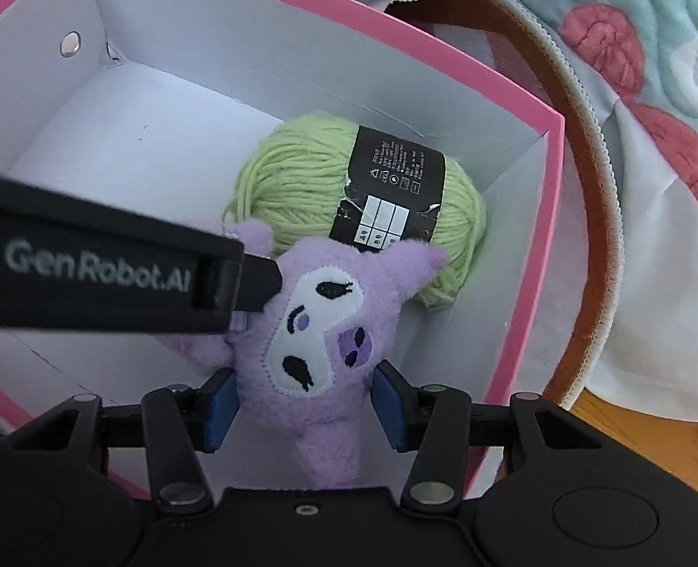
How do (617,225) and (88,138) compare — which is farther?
(88,138)

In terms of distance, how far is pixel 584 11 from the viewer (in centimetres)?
12.8

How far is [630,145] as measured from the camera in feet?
0.51

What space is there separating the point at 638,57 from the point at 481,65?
7.1 cm

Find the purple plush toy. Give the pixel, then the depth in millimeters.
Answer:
(311, 336), 125 millimeters

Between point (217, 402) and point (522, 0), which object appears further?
point (522, 0)

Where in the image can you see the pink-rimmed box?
(282, 24)

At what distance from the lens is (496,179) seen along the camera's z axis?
20.6 cm

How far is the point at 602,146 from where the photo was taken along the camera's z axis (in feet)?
0.54

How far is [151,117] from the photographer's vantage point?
0.24m

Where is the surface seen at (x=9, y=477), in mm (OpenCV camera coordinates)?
(-54, 32, 47)

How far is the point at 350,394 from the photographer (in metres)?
0.13

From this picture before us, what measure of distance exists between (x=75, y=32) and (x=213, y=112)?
0.373 feet

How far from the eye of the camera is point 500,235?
0.18 meters

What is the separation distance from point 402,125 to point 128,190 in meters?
0.16

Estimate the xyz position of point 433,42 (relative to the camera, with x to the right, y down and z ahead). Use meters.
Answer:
(0.039, -0.103, 0.159)

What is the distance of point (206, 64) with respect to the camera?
0.23 metres

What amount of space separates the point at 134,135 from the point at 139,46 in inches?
2.64

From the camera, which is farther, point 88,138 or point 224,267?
point 88,138
